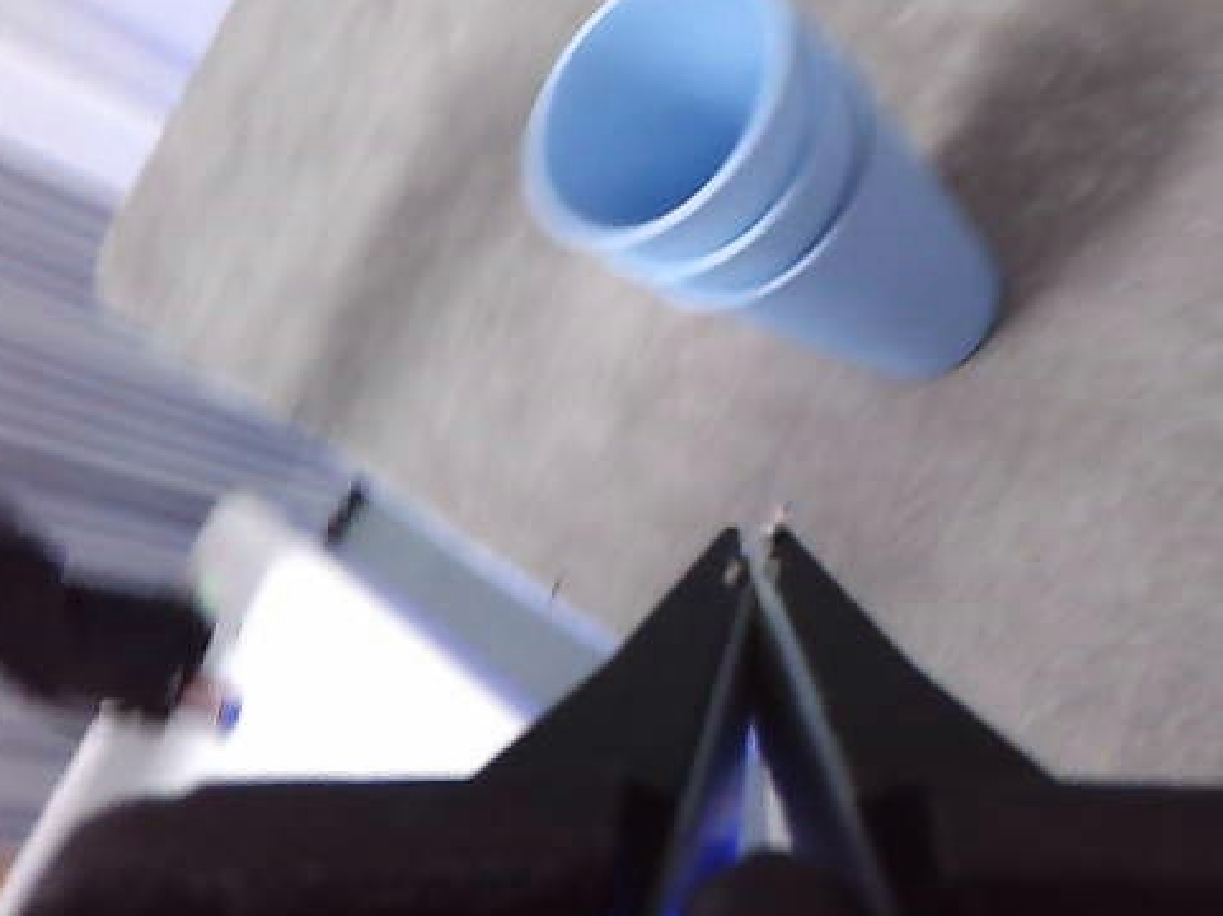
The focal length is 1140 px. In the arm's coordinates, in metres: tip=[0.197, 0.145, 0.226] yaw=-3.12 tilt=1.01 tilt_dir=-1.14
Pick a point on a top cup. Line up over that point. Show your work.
Top cup: pixel (669, 120)
Going straight down, the gripper lands at: (1198, 803)
Gap right in the picture ~ -0.090 m
Gap up in the picture ~ 0.176 m
Picture right, in the arm's axes = (cos(yaw), sin(yaw)) = (cos(-3.12), sin(-3.12)) = (-1.000, -0.022)
Picture up, in the arm's axes = (-sin(yaw), cos(yaw)) = (0.022, -1.000)
Move = gap right * picture right + gap up * picture up = -0.090 * (-1.000, -0.022) + 0.176 * (0.022, -1.000) = (0.094, -0.174) m
Goal = tip + move = (0.197, 0.145) + (0.094, -0.174) = (0.291, -0.029) m
Distance to move = sqrt(0.094**2 + (-0.174)**2) = 0.198 m
Already lined up (within 0.02 m)? 0.198 >= 0.02, so no
